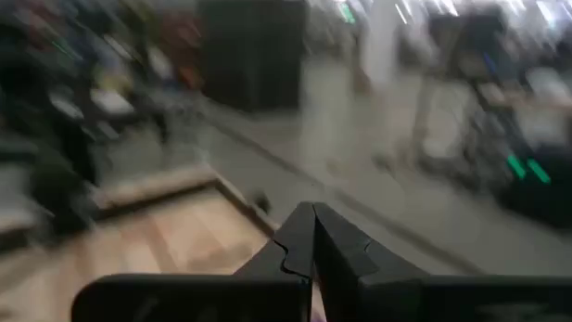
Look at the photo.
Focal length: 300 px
Q: Which is nearer to the camera, would you say: the spot at pixel (540, 200) or the spot at pixel (507, 272)?
A: The spot at pixel (507, 272).
Q: Which is nearer to the camera, would you say: the spot at pixel (210, 249) or the spot at pixel (436, 106)?
A: The spot at pixel (210, 249).
Q: Which is nearer to the camera, would you say: the spot at pixel (514, 54) or the spot at pixel (15, 283)?
A: The spot at pixel (15, 283).
Q: How far into the scene is the spot at pixel (476, 22), counting from the camera?
A: Around 2.91 m.
Q: how far between the spot at pixel (476, 22) and the spot at pixel (436, 106)
A: Around 0.86 m.
Q: Straight-line distance, the spot at pixel (210, 249) to the spot at pixel (507, 272)?
A: Around 1.93 m.
